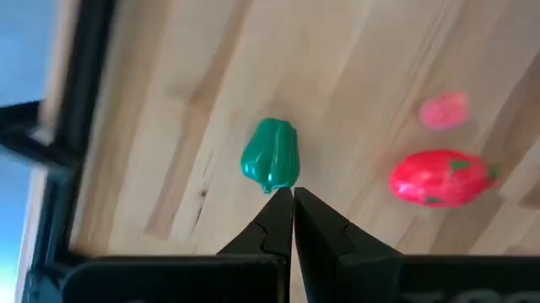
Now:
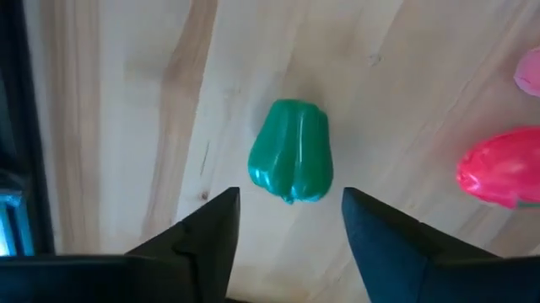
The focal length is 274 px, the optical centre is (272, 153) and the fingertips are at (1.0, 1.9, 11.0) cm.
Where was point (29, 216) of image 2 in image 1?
[66, 195]
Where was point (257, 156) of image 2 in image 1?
[247, 154]
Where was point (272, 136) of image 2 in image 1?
[258, 141]
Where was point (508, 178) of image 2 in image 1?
[421, 183]
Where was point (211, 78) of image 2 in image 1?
[221, 104]
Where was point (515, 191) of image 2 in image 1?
[427, 193]
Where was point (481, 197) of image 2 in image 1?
[406, 199]
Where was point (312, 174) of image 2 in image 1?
[283, 169]
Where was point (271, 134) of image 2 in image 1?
[257, 140]
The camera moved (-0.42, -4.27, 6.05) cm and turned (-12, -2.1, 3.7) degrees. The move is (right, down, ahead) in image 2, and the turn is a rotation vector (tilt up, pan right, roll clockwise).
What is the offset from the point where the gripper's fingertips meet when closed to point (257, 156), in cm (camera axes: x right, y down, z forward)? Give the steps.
Same point in image 1: (247, 154)
Lens distortion: small
Corrected for the turn = (247, 154) rotated by (12, 2.1, -3.7) degrees = (255, 97)
Disparity in y = 97 - 156 = -59 px
Pixels from centre = 97 - 153 = -56 px
Depth = (focal length * move down - pixels from centre * move ahead) / disparity = (274 * (-4.27) - (-56) * 6.05) / (-59) = (-1169.98 - (-338.8)) / (-59) = -831.18 / (-59) = 14.1 cm
Right of the camera = (x - centre x) * depth / focal length = (257 - 272) * 14.1 / 274 = -0.8 cm
Down from the camera = (y - centre y) * depth / focal length = (156 - 153) * 14.1 / 274 = 0.2 cm
Offset = (right, down, depth) - fingertips = (-0.8, 0.2, 14.1) - (1.0, 1.9, 11.0) = (-1.8, -1.7, 3.1) cm
Would the fingertips close on that exact spot? no
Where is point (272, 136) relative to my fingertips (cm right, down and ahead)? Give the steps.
Same point in image 1: (258, 141)
Lens distortion: small
Corrected for the turn = (258, 141) rotated by (12, 2.1, -3.7) degrees = (265, 83)
Disparity in y = 83 - 136 = -53 px
Pixels from centre = 83 - 153 = -70 px
Depth = (focal length * move down - pixels from centre * move ahead) / disparity = (274 * (-4.27) - (-70) * 6.05) / (-53) = (-1169.98 - (-423.5)) / (-53) = -746.48 / (-53) = 14.1 cm
Right of the camera = (x - centre x) * depth / focal length = (272 - 272) * 14.1 / 274 = 0.0 cm
Down from the camera = (y - centre y) * depth / focal length = (136 - 153) * 14.1 / 274 = -0.9 cm
Offset = (right, down, depth) - fingertips = (0.0, -0.9, 14.1) - (1.0, 1.9, 11.0) = (-1.0, -2.8, 3.1) cm
Would the fingertips close on that exact spot? no
